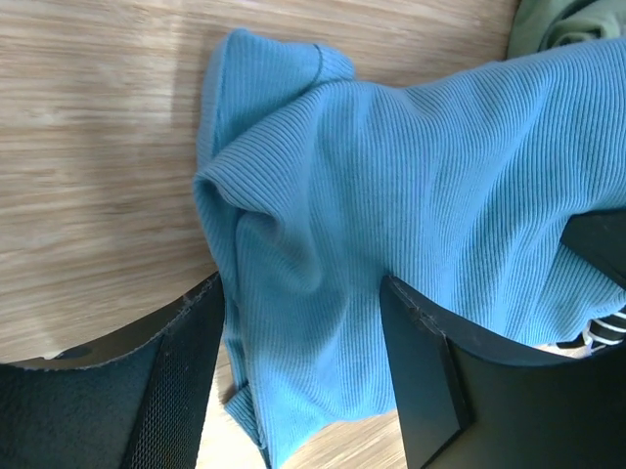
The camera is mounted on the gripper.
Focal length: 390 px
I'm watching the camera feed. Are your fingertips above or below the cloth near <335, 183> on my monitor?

Below.

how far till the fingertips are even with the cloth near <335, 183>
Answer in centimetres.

1.7 cm.

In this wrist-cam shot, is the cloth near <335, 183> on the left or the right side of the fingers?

Right.

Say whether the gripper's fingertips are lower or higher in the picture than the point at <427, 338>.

Higher.

